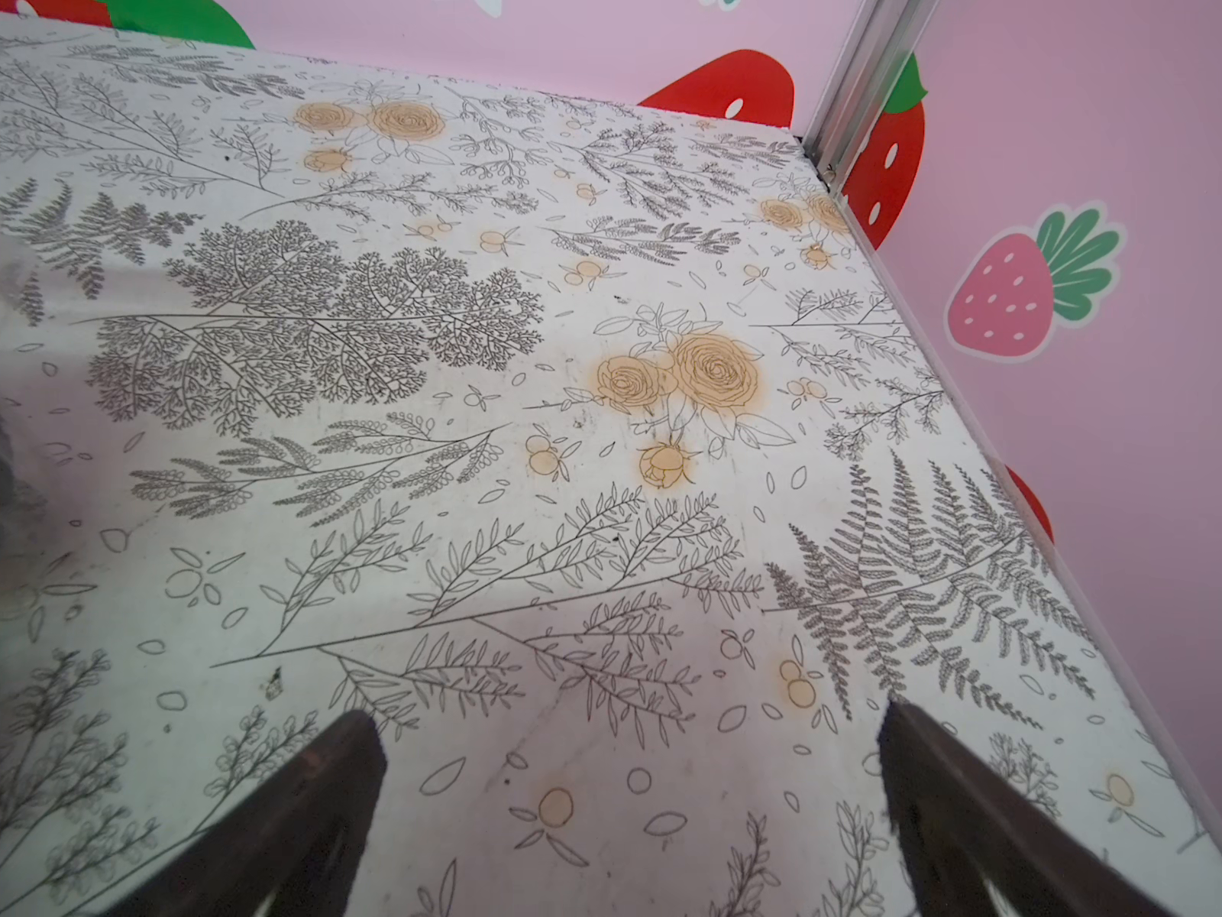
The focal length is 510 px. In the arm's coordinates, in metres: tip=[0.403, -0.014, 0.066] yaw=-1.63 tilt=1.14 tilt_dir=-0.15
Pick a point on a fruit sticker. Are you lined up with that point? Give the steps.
Fruit sticker: pixel (1041, 278)
Going straight down, the gripper lands at: (589, 786)
Error right in the picture ~ 0.238 m
Error up in the picture ~ 0.231 m
Picture right, in the arm's axes = (cos(yaw), sin(yaw)) = (cos(-1.63), sin(-1.63)) = (-0.059, -0.998)
Picture up, in the arm's axes = (-sin(yaw), cos(yaw)) = (0.998, -0.059)
Move = error right * picture right + error up * picture up = 0.238 * (-0.059, -0.998) + 0.231 * (0.998, -0.059) = (0.216, -0.251) m
New position = tip + move = (0.403, -0.014) + (0.216, -0.251) = (0.619, -0.265) m
Length of the move = sqrt(0.216**2 + (-0.251)**2) = 0.331 m
Lined up (within 0.02 m)? 0.331 >= 0.02, so no
